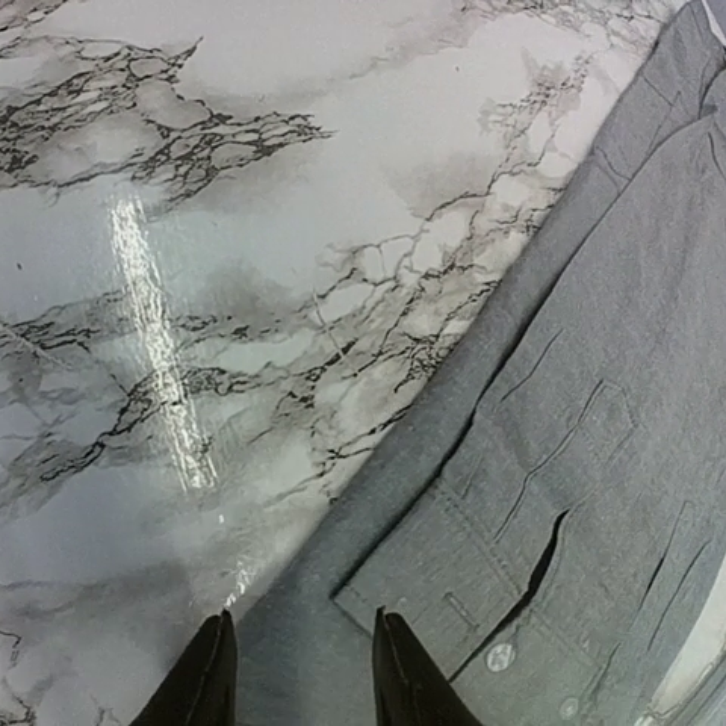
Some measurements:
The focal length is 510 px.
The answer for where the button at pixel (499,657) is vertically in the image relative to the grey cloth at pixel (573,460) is down.
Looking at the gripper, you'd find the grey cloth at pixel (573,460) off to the right in this shot.
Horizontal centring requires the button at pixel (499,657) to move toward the left.
